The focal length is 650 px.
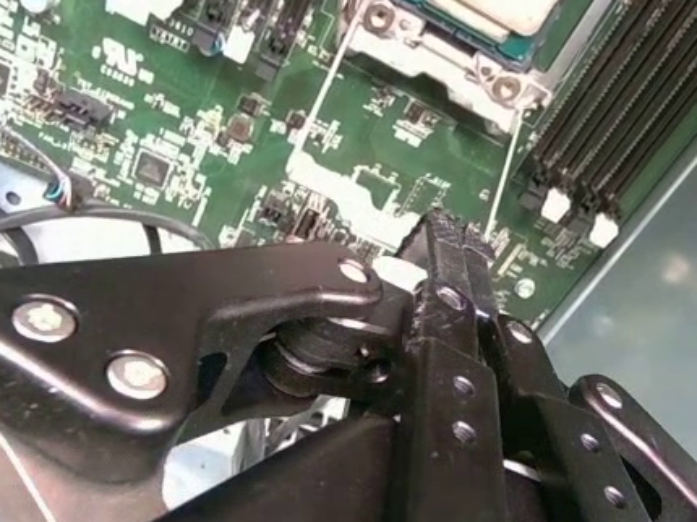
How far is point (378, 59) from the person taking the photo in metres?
0.199

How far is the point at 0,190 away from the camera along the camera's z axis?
10.35 inches

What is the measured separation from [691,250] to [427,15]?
111mm

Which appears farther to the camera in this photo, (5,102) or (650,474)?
(5,102)

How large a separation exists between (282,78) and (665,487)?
0.171 meters

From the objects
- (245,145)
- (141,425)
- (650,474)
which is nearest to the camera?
(141,425)

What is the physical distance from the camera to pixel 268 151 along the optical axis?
0.763 feet

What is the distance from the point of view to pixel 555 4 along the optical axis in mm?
194

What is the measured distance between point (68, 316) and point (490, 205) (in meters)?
0.183

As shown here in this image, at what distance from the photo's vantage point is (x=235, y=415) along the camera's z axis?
101mm

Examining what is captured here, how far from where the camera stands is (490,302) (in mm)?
134

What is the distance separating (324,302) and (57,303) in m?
0.042

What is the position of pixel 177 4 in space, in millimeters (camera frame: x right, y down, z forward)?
(-49, -74, 193)

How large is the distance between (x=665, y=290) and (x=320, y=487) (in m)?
0.167

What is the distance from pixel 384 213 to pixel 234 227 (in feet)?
0.189

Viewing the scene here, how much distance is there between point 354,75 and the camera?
21.6 centimetres

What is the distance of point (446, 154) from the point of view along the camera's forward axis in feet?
0.744

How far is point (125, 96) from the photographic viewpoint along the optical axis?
227mm

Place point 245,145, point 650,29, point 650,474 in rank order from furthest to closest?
point 245,145 → point 650,29 → point 650,474

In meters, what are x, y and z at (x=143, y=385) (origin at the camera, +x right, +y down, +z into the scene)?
(-0.022, 0.013, 0.070)

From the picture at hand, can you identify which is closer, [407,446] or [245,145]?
[407,446]

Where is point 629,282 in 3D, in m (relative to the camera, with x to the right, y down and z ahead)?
(0.099, 0.008, 0.219)

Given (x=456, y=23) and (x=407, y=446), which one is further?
(x=456, y=23)
